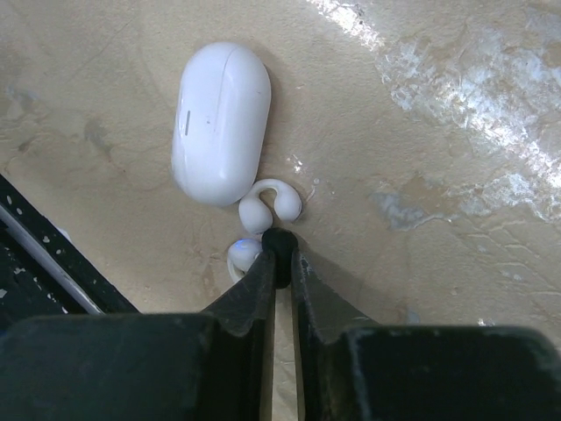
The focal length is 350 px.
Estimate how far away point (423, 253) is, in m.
0.14
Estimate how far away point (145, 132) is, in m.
0.17
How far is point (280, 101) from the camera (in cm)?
14.8
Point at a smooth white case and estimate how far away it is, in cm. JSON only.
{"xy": [224, 91], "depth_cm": 13.1}
